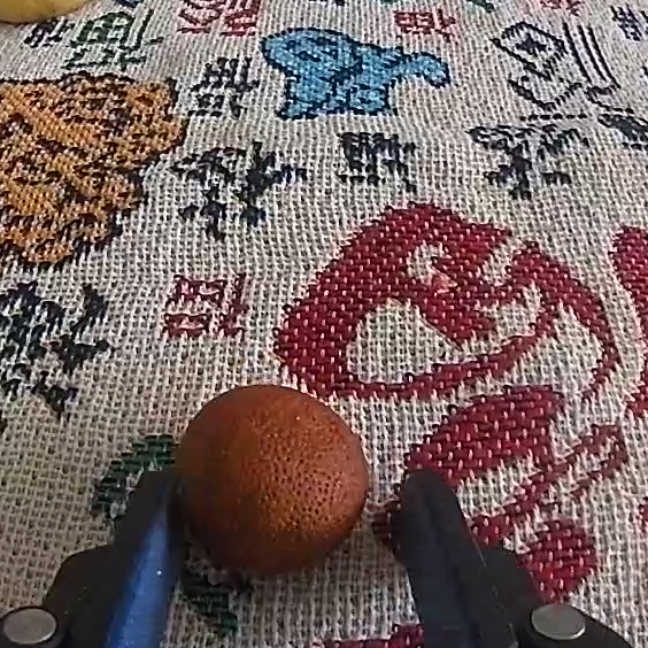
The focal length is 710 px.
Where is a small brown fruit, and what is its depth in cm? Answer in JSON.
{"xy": [275, 480], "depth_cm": 10.5}
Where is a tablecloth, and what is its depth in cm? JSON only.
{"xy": [508, 208], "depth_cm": 17.1}
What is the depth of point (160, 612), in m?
0.096
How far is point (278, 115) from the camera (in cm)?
20.0
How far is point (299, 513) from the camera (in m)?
0.105
